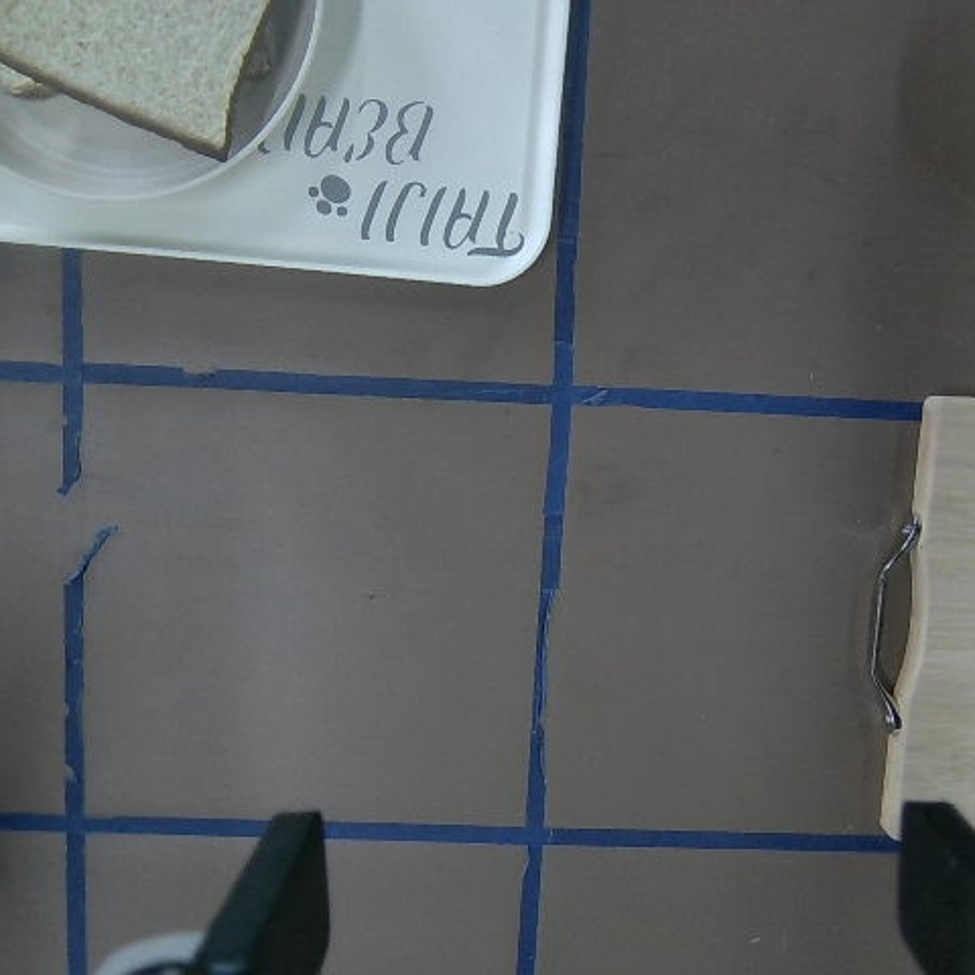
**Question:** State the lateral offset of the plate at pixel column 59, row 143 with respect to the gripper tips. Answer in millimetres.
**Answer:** left by 243

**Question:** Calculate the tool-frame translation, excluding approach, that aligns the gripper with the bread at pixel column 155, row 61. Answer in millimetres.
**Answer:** left by 179, then up by 214

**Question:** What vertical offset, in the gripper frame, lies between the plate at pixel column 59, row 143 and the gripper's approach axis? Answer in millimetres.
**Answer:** up by 190

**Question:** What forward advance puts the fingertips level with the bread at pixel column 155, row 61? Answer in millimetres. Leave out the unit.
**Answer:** 275

